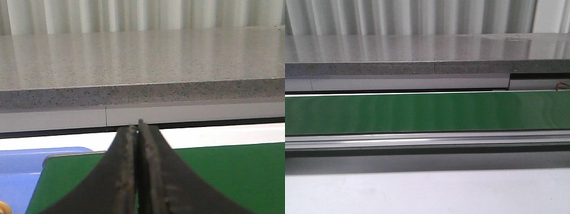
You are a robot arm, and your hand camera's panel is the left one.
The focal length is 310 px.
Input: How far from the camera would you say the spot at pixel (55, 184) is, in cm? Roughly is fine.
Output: 35 cm
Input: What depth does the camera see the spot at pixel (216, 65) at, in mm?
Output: 661 mm
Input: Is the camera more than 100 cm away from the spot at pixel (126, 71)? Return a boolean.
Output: false
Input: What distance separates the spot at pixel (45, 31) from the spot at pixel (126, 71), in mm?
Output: 592 mm
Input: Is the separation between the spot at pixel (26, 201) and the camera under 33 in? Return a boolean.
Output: true
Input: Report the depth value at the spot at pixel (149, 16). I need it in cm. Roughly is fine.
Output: 108 cm
